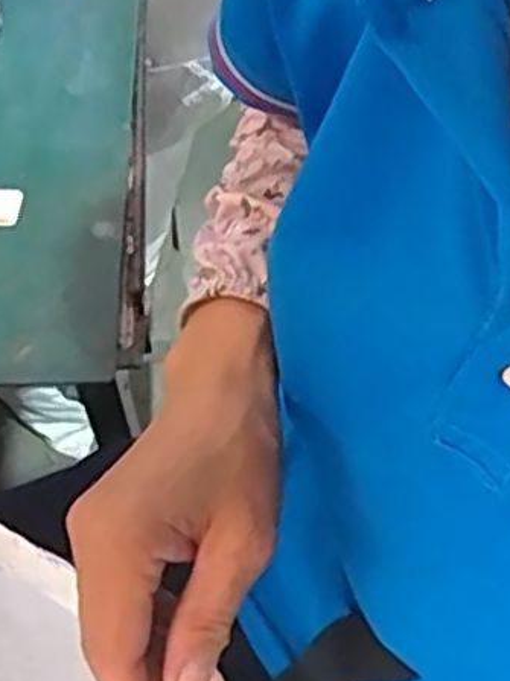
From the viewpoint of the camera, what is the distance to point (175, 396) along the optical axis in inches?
14.42

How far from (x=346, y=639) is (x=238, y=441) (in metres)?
0.139

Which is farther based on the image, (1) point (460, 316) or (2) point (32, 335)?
(2) point (32, 335)

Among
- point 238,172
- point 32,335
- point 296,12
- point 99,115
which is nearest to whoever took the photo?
point 296,12

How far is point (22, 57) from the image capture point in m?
0.686

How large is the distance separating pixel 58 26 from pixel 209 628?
52.2 cm

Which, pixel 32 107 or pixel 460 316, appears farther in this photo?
pixel 32 107

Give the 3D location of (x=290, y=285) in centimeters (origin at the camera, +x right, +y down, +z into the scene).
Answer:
(1.2, -1.9, 32.9)

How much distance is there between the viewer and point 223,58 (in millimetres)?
405

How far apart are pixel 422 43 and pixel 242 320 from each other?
185mm

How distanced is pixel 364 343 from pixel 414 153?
70 mm

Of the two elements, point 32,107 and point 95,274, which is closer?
point 95,274

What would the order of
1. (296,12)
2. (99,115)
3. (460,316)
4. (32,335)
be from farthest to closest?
(99,115)
(32,335)
(296,12)
(460,316)

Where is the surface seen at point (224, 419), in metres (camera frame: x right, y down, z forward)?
(-0.011, 0.029, 0.347)

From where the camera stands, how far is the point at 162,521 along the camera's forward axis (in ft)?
1.058

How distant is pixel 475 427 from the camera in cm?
25.9

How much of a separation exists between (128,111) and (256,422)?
1.185 feet

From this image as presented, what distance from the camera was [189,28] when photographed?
1.017m

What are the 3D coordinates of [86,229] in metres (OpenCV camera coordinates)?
(-0.109, -0.072, 0.596)

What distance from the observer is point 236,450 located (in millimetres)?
343

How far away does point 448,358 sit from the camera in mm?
255

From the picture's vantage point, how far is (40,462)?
1444mm

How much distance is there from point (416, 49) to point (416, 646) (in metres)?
0.262
